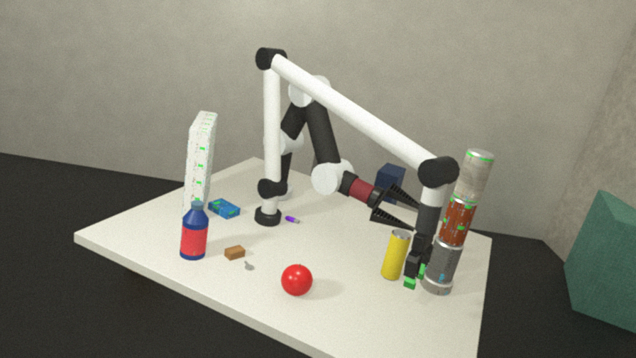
| the box at pixel (199, 159) depth | 47.7 inches |
| estimated 3D distance, the can at pixel (456, 221) to the block at pixel (234, 252) | 22.1 inches |
| depth at the bottle at pixel (194, 232) | 41.9 inches |
| point (272, 206) vs the block at pixel (234, 252) farther | point (272, 206) |
| deeper of point (123, 304) and the can at pixel (456, 221) | point (123, 304) |
| depth reading for point (194, 158) | 47.5 inches |
